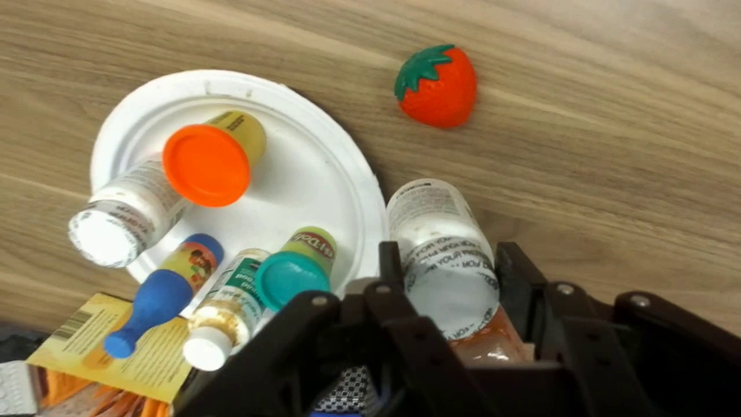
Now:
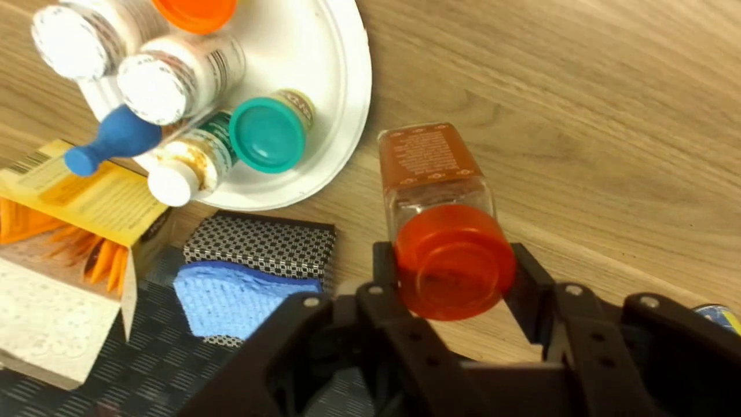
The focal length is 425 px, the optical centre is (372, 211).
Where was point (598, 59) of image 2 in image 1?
[611, 168]
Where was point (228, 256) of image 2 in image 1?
hidden
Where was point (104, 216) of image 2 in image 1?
[144, 372]
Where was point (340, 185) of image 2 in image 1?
hidden
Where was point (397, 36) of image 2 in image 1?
[407, 170]
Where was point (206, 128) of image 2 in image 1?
[234, 283]
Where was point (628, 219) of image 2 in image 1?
hidden
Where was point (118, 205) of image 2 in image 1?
[157, 356]
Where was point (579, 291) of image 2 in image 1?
on the gripper
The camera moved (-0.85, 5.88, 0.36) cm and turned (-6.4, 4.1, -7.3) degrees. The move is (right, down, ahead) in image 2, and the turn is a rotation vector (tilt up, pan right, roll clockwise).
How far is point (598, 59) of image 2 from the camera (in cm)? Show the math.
Same point in image 1: (611, 168)
Lens distortion: small
With the camera's turn undone = (611, 168) rotated by (6.4, -4.1, 7.3) degrees = (582, 150)
Shift in y = 150 - 59 = 91 px
Pixels from centre = 150 - 211 = -61 px
Depth = (focal length × move down - pixels from centre × move ahead) / shift = (425 × 5.88 - (-61) × 0.36) / 91 = (2499 - (-21.96)) / 91 = 2520.96 / 91 = 27.7 cm
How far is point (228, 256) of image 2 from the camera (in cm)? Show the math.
Same point in image 1: hidden, so can't triangulate
Depth by eye ≈ 33.0 cm
